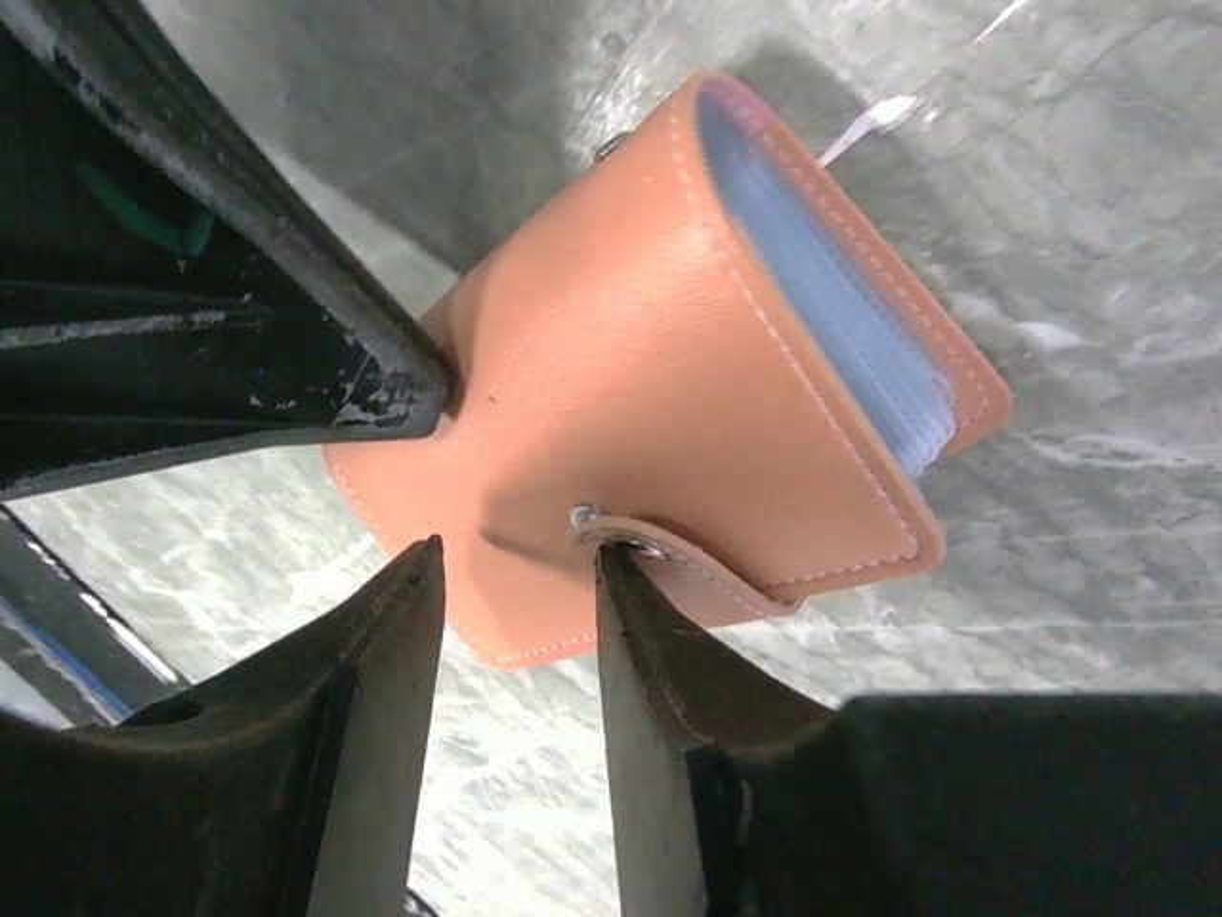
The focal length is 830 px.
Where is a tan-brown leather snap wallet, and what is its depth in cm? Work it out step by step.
Position in the image: (644, 383)
Edge pixels: (505, 244), (809, 595)
Span in pixels = sqrt((809 - 505)^2 + (595 - 244)^2) = 464 px
Actual span: about 7.4 cm
Distance = focal length * actual span / span in pixels = 830 * 7.4 / 464 = 13.2 cm
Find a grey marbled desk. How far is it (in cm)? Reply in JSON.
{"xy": [1158, 230], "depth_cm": 11.0}
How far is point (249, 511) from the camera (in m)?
0.241
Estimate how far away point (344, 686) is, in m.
0.082
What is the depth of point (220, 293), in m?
0.114
